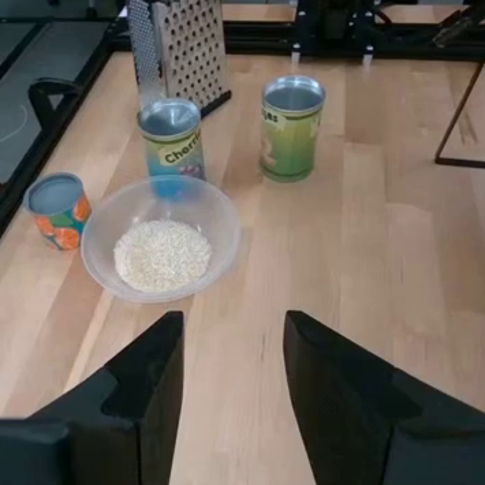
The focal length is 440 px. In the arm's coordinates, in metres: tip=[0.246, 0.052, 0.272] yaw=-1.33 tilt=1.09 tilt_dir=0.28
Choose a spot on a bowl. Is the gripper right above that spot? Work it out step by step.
Bowl: pixel (179, 198)
Where the gripper would land: below the picture
Error right in the picture ≈ -0.042 m
Error up in the picture ≈ 0.310 m
Picture right, in the arm's axes = (cos(yaw), sin(yaw)) = (cos(-1.33), sin(-1.33)) = (0.238, -0.971)
Picture up, in the arm's axes = (-sin(yaw), cos(yaw)) = (0.971, 0.238)
Move = error right × picture right + error up × picture up = -0.042 × (0.238, -0.971) + 0.310 × (0.971, 0.238) = (0.291, 0.115) m
New position = tip + move = (0.246, 0.052) + (0.291, 0.115) = (0.537, 0.167) m
Length of the move = √(0.291² + 0.115²) = 0.313 m
Lined up (within 0.02 m)? 0.313 ≥ 0.02, so no
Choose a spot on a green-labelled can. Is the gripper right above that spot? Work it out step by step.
Green-labelled can: pixel (170, 116)
Where the gripper would land: below the picture
Error right in the picture ≈ -0.047 m
Error up in the picture ≈ 0.369 m
Picture right, in the arm's axes = (cos(yaw), sin(yaw)) = (cos(-1.33), sin(-1.33)) = (0.238, -0.971)
Picture up, in the arm's axes = (-sin(yaw), cos(yaw)) = (0.971, 0.238)
Move = error right × picture right + error up × picture up = -0.047 × (0.238, -0.971) + 0.369 × (0.971, 0.238) = (0.347, 0.133) m
New position = tip + move = (0.246, 0.052) + (0.347, 0.133) = (0.593, 0.185) m
Length of the move = √(0.347² + 0.133²) = 0.372 m
Lined up (within 0.02 m)? 0.372 ≥ 0.02, so no
